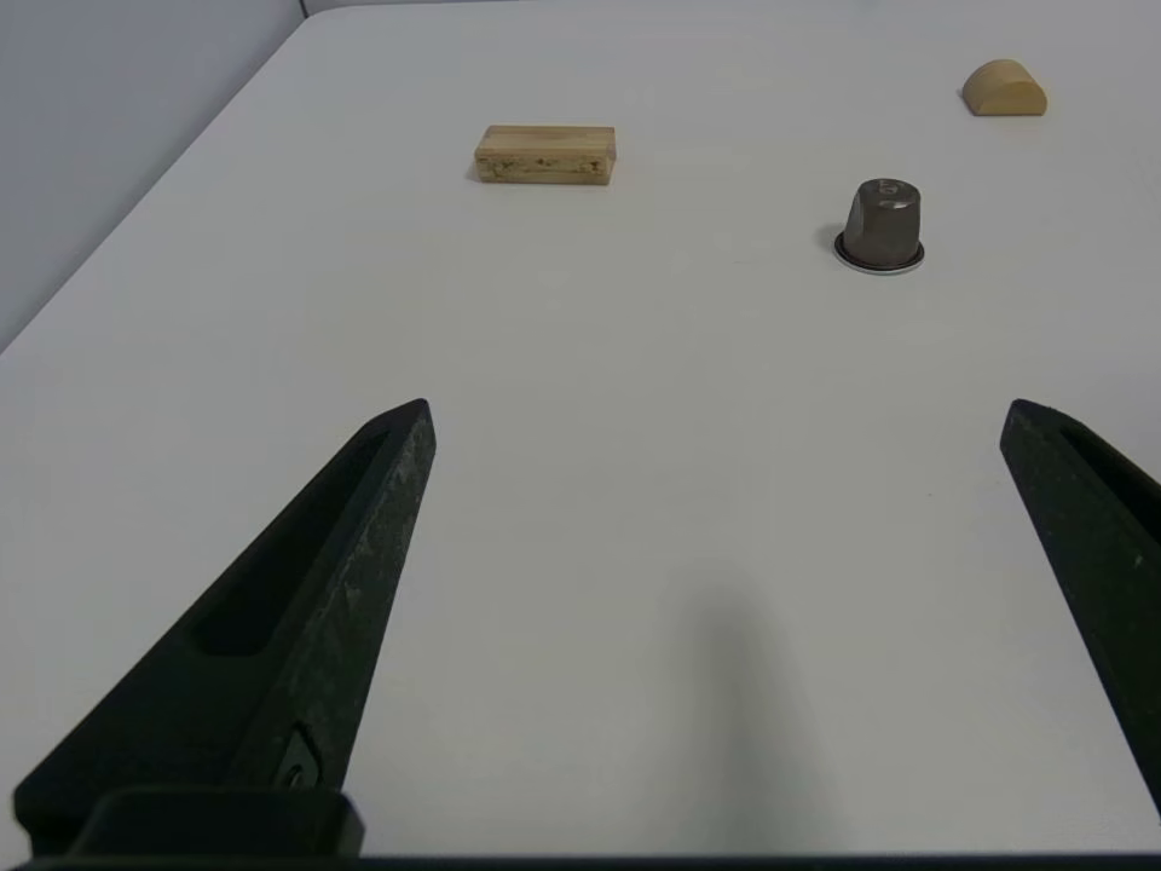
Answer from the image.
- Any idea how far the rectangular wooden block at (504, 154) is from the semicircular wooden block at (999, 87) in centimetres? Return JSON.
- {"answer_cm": 25.0}
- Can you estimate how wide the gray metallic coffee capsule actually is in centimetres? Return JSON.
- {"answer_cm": 2.7}
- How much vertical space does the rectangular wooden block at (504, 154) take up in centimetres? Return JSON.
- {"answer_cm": 1.8}
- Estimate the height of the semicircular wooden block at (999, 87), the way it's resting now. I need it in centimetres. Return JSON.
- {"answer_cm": 1.9}
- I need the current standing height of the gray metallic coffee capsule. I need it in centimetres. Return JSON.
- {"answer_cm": 2.8}
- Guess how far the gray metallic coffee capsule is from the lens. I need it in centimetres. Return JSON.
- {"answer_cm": 29.7}
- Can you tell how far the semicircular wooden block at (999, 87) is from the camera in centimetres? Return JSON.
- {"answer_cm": 39.1}
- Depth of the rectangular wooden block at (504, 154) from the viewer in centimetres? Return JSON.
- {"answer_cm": 35.9}
